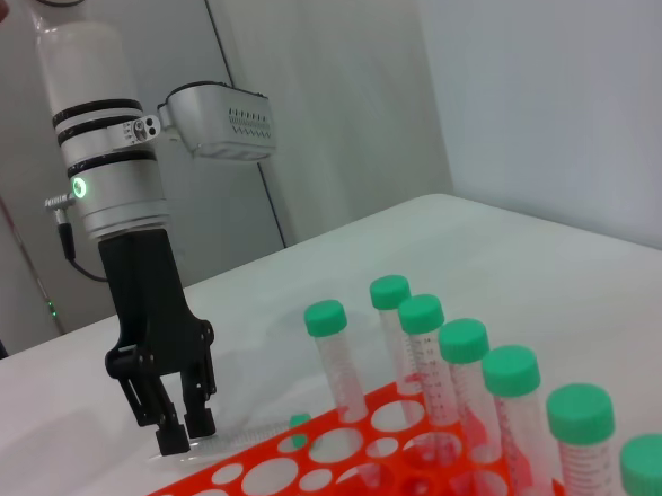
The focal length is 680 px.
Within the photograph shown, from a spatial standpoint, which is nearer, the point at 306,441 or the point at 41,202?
the point at 306,441

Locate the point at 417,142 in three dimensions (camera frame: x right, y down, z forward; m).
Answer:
(0.147, -0.179, 1.156)

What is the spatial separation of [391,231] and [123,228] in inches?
17.03

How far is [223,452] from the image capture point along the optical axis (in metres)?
0.466

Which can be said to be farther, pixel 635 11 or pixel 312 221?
pixel 312 221

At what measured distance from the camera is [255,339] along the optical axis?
622 mm

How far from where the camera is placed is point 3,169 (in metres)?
1.653

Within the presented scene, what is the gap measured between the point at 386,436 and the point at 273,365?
8.82 inches

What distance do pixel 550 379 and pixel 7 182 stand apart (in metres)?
1.539

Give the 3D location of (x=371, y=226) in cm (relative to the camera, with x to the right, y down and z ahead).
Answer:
(5.1, -2.7, 84.9)

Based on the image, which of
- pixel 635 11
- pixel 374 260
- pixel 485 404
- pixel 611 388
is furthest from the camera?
pixel 374 260

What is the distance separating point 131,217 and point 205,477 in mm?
164

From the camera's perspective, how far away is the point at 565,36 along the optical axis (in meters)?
0.594

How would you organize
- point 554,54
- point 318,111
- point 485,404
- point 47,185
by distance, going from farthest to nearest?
1. point 47,185
2. point 318,111
3. point 554,54
4. point 485,404

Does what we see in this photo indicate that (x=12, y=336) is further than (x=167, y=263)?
Yes

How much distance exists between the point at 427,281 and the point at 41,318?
1414 millimetres

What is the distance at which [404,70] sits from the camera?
1.115 m

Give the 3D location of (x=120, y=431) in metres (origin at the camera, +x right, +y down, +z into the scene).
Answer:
(-0.162, 0.141, 0.530)

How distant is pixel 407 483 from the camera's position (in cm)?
33.6

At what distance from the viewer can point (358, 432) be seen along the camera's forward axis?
1.216 ft

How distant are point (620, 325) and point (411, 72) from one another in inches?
27.68

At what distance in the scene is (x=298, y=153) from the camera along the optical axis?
1.617 meters

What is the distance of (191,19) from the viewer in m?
1.723
